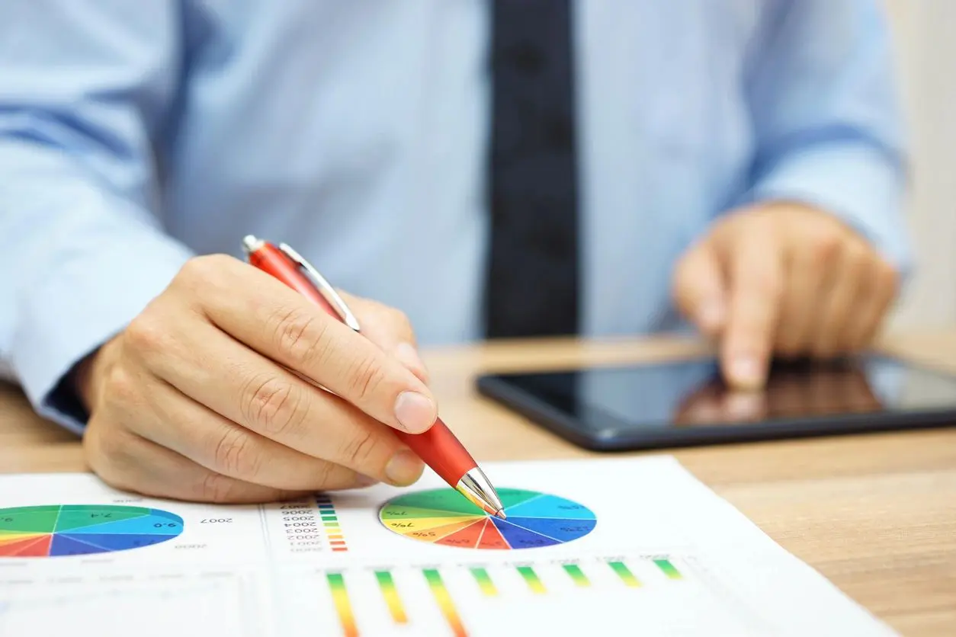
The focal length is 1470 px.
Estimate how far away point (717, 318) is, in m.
0.78
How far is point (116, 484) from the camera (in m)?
0.51
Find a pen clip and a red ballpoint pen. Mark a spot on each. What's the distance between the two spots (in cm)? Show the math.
Pen clip: pixel (322, 286), depth ≈ 52.1 cm
Red ballpoint pen: pixel (418, 443), depth ≈ 48.4 cm
Offset in the image plane ≈ 6.3 cm
Depth offset = 52.1 - 48.4 = 3.7 cm
Distance = √(offset in the image plane² + depth offset²) = √(6.3² + 3.7²) = 7.3 cm
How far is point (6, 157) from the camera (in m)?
0.66
